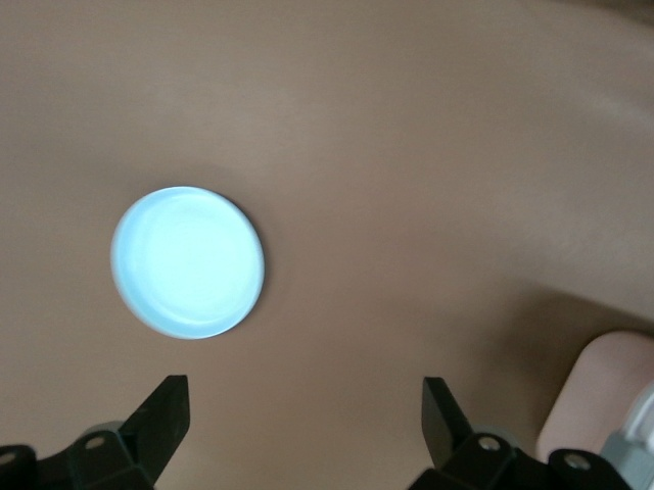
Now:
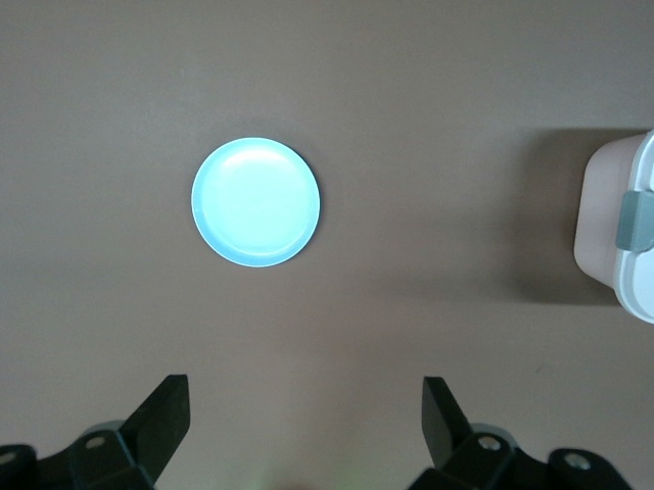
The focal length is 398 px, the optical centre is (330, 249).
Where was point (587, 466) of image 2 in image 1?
on the gripper
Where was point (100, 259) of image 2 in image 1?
[3, 264]
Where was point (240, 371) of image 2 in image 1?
hidden
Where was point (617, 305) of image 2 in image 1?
out of view
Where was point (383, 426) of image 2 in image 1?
out of view
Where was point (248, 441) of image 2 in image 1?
out of view
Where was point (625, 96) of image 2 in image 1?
out of view
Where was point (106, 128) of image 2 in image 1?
[48, 123]
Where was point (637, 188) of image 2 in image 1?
[630, 436]
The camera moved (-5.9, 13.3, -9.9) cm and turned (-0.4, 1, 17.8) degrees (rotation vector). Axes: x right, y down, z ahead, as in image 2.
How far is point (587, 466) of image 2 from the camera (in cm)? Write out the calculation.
Same point in image 1: it moves with the camera, so can't triangulate
Depth by eye ≈ 9.3 cm
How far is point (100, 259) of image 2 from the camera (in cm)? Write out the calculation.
Same point in image 1: (3, 264)
Lens distortion: small
Corrected for the turn = (3, 264) rotated by (0.4, -1, -17.8) degrees = (12, 363)
Shift in y = 363 - 259 = 104 px
Pixels from centre = 363 - 249 = 114 px
Depth = (focal length × move down - pixels from centre × move ahead) / shift = (398 × 13.3 - 114 × (-9.9)) / 104 = (5293.4 - (-1128.6)) / 104 = 6422 / 104 = 61.8 cm
